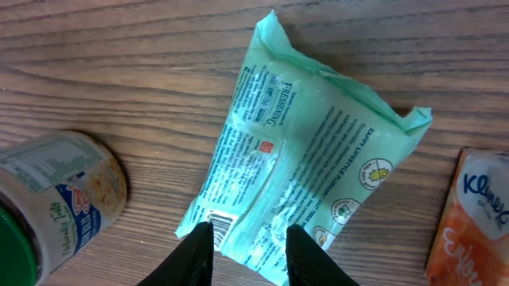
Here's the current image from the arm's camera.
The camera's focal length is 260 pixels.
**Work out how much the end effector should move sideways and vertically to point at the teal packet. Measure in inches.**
right: 1.1 inches and up: 1.0 inches

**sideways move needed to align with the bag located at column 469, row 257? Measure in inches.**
right: 3.5 inches

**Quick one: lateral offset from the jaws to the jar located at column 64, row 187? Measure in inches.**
left: 3.5 inches

